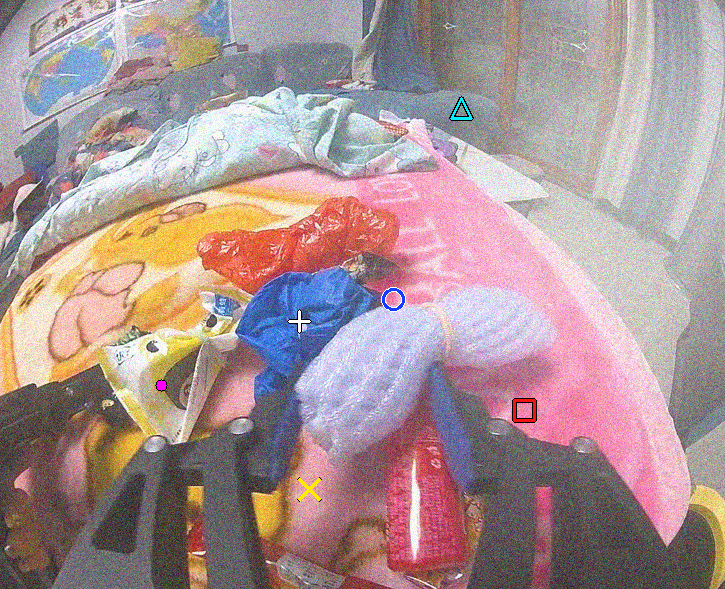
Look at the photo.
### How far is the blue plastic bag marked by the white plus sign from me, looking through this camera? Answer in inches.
about 6.1 inches

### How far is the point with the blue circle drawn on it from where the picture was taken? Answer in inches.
about 8.2 inches

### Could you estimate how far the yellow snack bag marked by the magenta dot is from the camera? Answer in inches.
about 5.2 inches

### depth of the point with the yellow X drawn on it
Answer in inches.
about 4.7 inches

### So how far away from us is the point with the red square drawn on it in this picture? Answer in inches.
about 5.6 inches

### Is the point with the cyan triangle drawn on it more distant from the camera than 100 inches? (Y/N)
N

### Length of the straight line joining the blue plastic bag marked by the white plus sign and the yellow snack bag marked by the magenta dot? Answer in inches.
about 3.4 inches

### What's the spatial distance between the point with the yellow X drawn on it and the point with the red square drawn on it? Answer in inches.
about 4.8 inches

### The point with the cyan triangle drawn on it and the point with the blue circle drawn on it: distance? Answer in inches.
about 71.5 inches

